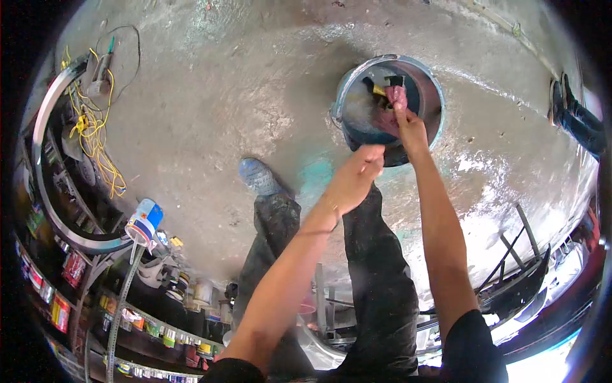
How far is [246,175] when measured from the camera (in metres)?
0.697

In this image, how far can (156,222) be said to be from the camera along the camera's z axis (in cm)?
82.2

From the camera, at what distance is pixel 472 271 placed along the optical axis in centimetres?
186.3

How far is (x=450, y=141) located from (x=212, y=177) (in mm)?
1019

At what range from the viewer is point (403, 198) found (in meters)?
0.865

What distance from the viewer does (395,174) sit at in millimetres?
789

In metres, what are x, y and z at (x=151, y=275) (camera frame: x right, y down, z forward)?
(-1.200, 0.557, 0.966)

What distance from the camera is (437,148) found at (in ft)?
2.254

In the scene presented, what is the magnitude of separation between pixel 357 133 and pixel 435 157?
0.455 metres

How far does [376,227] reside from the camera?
0.576 metres

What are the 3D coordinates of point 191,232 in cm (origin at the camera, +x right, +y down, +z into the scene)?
(-79.0, 21.4, 104.7)

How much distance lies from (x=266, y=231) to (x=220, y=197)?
37.5 cm

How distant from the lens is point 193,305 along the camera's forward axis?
1.381 m

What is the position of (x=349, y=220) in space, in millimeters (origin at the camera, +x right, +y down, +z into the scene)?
(108, 71, 639)

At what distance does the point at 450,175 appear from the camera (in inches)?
31.52
